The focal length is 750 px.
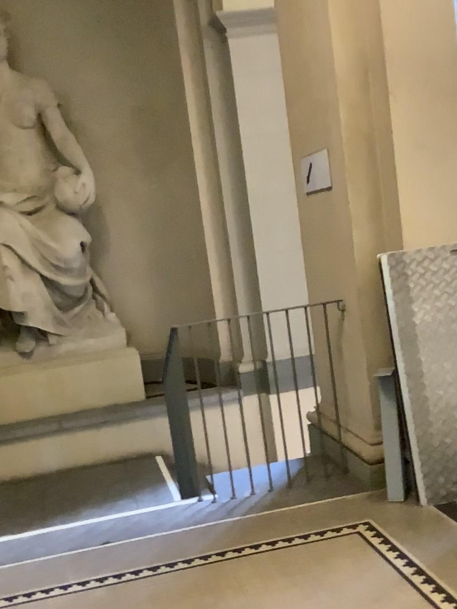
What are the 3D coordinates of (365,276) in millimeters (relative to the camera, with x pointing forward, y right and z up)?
(3974, 715, 147)

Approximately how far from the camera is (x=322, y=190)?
428cm

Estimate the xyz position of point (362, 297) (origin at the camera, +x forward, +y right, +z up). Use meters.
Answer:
(4.02, 0.71, 0.04)

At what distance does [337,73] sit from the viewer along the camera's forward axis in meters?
3.93

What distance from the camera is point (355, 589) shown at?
9.61ft

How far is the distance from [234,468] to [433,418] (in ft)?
3.71

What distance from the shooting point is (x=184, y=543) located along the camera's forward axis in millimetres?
3558

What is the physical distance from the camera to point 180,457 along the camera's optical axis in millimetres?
4191

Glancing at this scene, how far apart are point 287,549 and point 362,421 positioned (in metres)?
1.06

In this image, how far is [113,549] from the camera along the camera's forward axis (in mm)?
3570

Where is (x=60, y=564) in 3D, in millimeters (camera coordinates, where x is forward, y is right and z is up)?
(3471, -800, -1233)

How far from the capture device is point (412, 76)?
379 centimetres

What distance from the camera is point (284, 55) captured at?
427cm

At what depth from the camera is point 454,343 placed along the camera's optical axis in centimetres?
377
